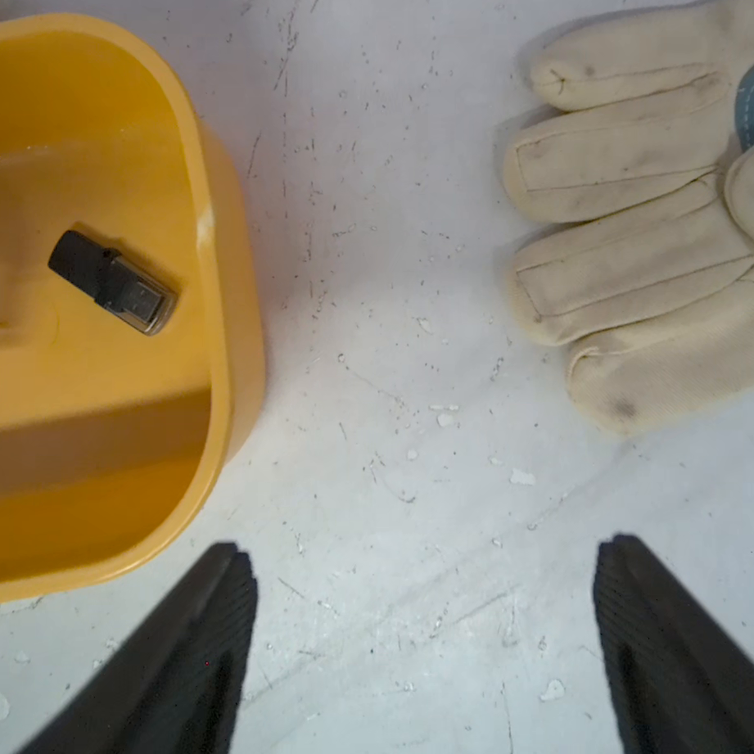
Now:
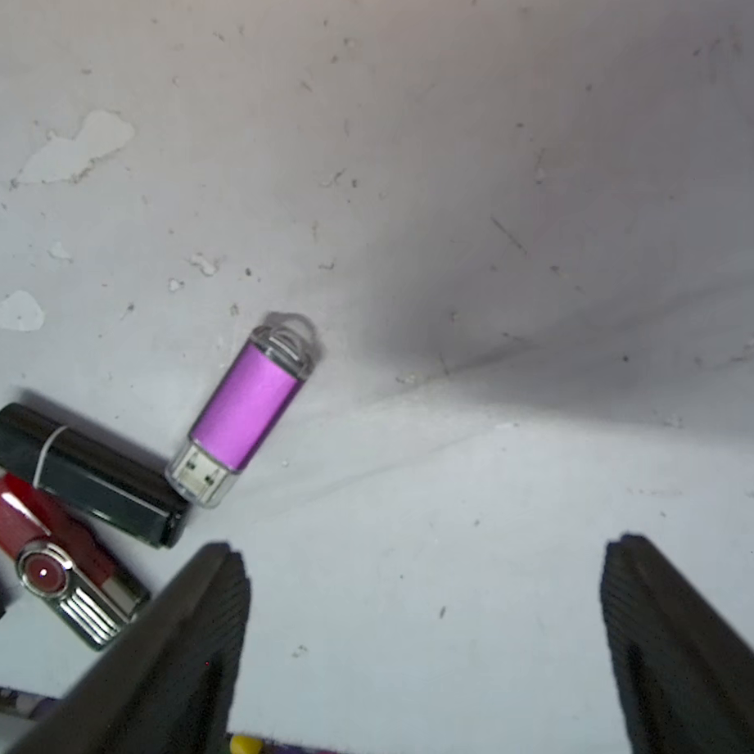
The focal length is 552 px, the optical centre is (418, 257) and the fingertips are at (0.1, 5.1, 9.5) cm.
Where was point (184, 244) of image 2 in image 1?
[101, 634]
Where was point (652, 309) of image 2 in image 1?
[379, 616]
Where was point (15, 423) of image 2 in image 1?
out of view
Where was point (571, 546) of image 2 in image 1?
out of view
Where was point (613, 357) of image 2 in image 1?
[365, 652]
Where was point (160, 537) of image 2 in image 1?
out of view
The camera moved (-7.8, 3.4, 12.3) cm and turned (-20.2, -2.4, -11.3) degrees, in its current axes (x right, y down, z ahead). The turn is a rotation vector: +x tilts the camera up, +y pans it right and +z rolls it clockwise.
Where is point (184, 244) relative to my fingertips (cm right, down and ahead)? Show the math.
Same point in image 1: (101, 634)
Lens distortion: small, but non-square pixels can throw off triangulation
Estimated depth ≈ 14.1 cm
Right of the camera = (x - centre x) · depth / focal length = (184 - 418) · 14.1 / 552 = -6.0 cm
Down from the camera = (y - centre y) · depth / focal length = (244 - 257) · 14.1 / 552 = -0.3 cm
From the fingertips = (right, down, depth) - fingertips = (-6.0, -0.3, 14.1) - (0.1, 5.1, 9.5) = (-6.1, -5.4, 4.6) cm
Would the fingertips close on that exact spot? no
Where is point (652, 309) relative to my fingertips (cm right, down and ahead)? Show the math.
Same point in image 1: (379, 616)
Lens distortion: small
Corrected for the turn = (379, 616) rotated by (20.2, 2.4, 11.3) degrees = (364, 373)
Shift in x = 364 - 652 = -288 px
Pixels from centre = 364 - 418 = -54 px
Depth = (focal length · move right - pixels from centre · move ahead) / shift = (552 · (-7.8) - (-54) · 12.3) / (-288) = (-4305.6 - (-664.2)) / (-288) = -3641.4 / (-288) = 12.6 cm
Right of the camera = (x - centre x) · depth / focal length = (652 - 418) · 12.6 / 552 = 5.3 cm
Down from the camera = (y - centre y) · depth / focal length = (309 - 257) · 12.6 / 552 = 1.2 cm
From the fingertips = (right, down, depth) - fingertips = (5.3, 1.2, 12.6) - (0.1, 5.1, 9.5) = (5.2, -3.9, 3.1) cm
Would the fingertips close on that exact spot? no
